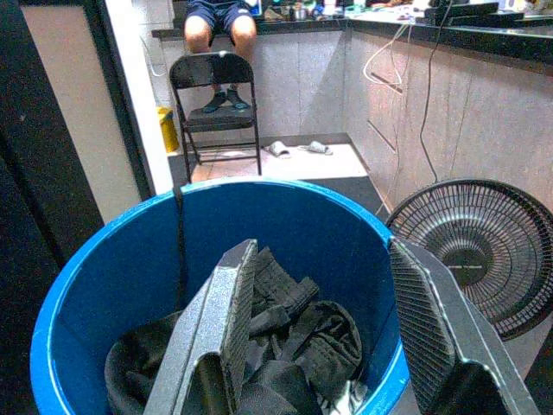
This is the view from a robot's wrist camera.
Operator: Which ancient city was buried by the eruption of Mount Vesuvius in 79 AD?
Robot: Pompeii was buried by that eruption, along with nearby towns such as Herculaneum.
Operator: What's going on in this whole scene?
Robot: In the foreground, two gripper fingers hang over a round blue tub holding dark fabric, with a black fan standing to the right. Farther back, a person in shorts, seen only from about the waist down, sits on a dark countertop with their feet on a black folding chair. A pair of light-coloured slippers lies on the floor nearby, and cables hang down from the counter on the right.
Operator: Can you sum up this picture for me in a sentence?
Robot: A gripper reaches over a big blue tub with dark clothes in it, in a room where someone sits on a counter with their feet on a folding chair.
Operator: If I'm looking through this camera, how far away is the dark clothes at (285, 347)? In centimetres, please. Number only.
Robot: 37.6
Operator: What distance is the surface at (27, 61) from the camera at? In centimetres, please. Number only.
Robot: 34.6
